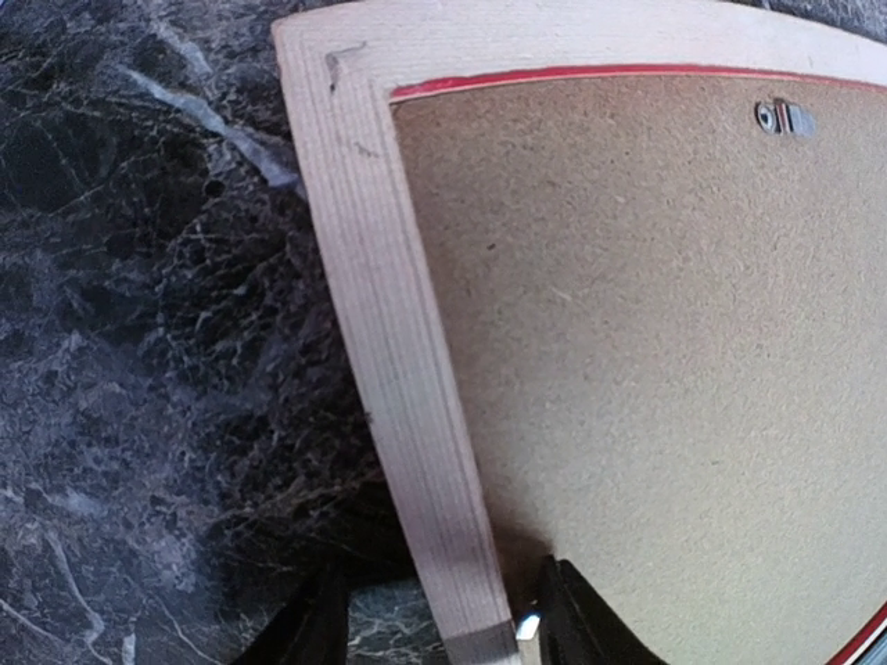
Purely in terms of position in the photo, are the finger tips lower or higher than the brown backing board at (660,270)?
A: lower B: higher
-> A
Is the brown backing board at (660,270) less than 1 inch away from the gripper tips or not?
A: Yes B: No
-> B
